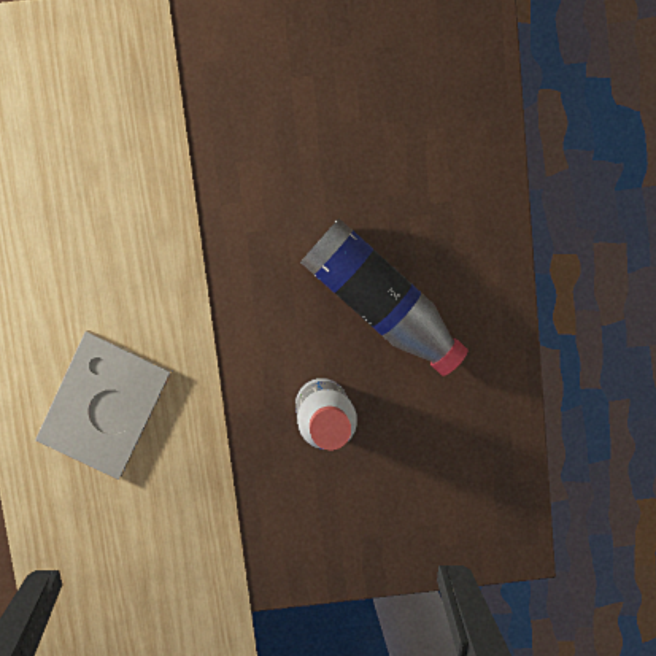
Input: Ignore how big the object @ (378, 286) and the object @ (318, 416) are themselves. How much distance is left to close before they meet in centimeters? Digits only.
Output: 5.5
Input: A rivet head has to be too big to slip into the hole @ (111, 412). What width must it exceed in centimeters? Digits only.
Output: 3.9
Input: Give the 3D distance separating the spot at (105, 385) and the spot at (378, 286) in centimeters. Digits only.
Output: 24.1
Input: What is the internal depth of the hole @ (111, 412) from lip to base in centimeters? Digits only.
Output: 0.3
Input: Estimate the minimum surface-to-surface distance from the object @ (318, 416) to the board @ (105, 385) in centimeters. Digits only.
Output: 11.0
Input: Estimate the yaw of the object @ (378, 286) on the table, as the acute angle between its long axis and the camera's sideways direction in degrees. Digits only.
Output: 42
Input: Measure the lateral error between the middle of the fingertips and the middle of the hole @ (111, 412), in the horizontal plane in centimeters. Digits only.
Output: 14.1
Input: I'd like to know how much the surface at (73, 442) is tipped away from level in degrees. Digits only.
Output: 0
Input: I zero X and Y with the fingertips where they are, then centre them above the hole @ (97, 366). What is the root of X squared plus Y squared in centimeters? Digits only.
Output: 14.6
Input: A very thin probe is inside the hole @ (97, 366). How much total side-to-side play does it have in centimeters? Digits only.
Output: 1.5
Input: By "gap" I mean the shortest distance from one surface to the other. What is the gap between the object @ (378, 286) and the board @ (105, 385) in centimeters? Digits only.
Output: 14.3
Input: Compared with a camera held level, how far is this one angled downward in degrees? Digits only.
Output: 84
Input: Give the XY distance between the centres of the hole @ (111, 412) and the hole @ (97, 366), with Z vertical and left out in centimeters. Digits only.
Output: 4.1
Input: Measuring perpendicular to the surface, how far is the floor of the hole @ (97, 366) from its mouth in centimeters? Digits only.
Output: 0.4
